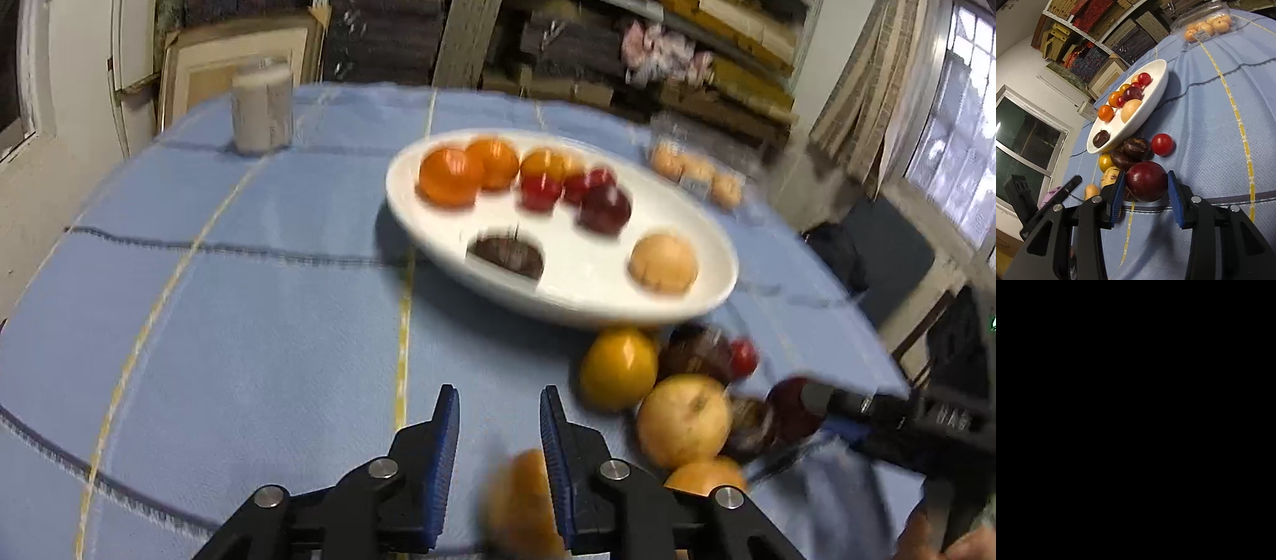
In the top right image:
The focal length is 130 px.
Please report the distance between the lens and the dark red plum at (1146, 183).
(A) 0.11 meters
(B) 0.03 meters
(C) 0.05 meters
(D) 0.01 meters
Answer:
(A)
Please report the distance between the lens and the counter at (1244, 150).
(A) 0.05 meters
(B) 0.09 meters
Answer:
(B)
Please report the distance between the lens and the white dish at (1148, 112).
(A) 0.27 meters
(B) 0.39 meters
(C) 0.57 meters
(D) 0.19 meters
Answer:
(D)
Please report the distance between the lens and the point at (1189, 63).
(A) 2.36 meters
(B) 0.22 meters
(C) 0.49 meters
(D) 1.07 meters
Answer:
(B)
Please report the distance between the lens and the point at (1251, 179).
(A) 0.11 meters
(B) 0.08 meters
(C) 0.15 meters
(D) 0.05 meters
Answer:
(B)
Please report the distance between the lens and the point at (1058, 173).
(A) 3.05 meters
(B) 0.74 meters
(C) 1.90 meters
(D) 1.19 meters
Answer:
(D)
At what distance from the camera does the point at (1181, 238) appear?
(A) 0.20 meters
(B) 0.02 meters
(C) 0.05 meters
(D) 0.10 meters
Answer:
(D)
Checking: how far is the point at (1222, 183) from the counter at (1244, 150)?
(A) 0.04 meters
(B) 0.06 meters
(C) 0.02 meters
(D) 0.11 meters
Answer:
(A)
